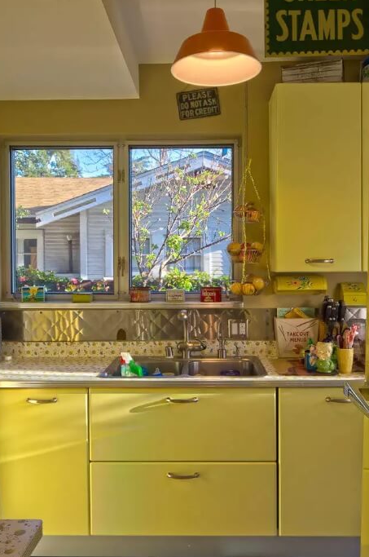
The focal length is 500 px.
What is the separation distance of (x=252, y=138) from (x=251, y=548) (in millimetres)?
2191

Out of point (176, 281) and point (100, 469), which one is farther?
point (176, 281)

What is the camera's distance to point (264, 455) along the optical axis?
7.99 feet

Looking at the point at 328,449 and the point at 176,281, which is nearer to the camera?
the point at 328,449

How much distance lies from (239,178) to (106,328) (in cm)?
121

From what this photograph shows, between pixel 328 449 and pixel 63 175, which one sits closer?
pixel 328 449

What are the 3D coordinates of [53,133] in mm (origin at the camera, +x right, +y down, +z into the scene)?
(-790, -875, 2987)

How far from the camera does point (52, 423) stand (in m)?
2.48

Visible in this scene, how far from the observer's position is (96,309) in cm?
300

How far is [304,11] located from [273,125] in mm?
1405

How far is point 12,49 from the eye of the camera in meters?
2.14

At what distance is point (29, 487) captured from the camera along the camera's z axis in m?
2.49

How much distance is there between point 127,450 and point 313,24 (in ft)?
6.55

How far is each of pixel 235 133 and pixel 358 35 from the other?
1676 mm

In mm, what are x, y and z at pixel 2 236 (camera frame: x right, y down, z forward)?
(-1121, -258, 3097)

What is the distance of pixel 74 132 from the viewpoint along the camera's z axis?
9.77 ft

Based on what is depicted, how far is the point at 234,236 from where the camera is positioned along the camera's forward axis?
3049 millimetres

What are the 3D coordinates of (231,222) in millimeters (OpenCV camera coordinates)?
(293, -349, 3071)

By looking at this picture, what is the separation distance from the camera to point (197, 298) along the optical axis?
10.1ft

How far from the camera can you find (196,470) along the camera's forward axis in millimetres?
2446

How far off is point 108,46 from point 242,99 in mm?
1041
